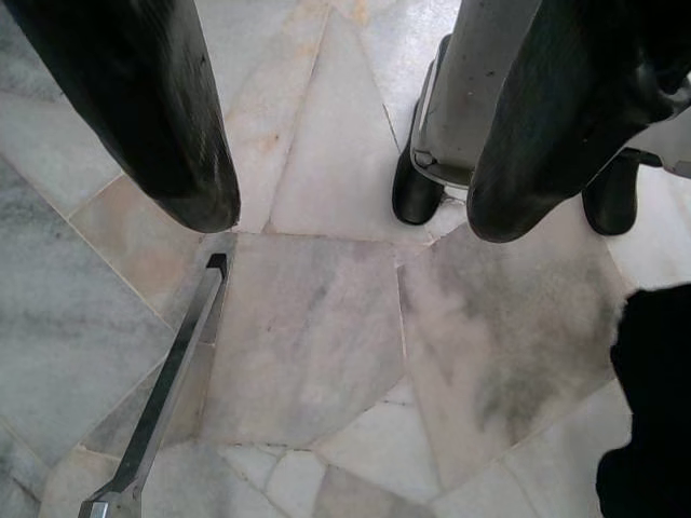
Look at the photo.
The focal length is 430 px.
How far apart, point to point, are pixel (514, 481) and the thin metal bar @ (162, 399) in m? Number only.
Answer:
0.502
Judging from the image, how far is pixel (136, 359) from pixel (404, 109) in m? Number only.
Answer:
0.544
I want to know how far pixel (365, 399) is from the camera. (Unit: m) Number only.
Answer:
0.627
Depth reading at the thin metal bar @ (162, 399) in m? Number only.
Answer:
0.438
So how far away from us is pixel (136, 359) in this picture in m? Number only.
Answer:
0.638
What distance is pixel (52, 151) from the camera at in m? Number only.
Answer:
0.646
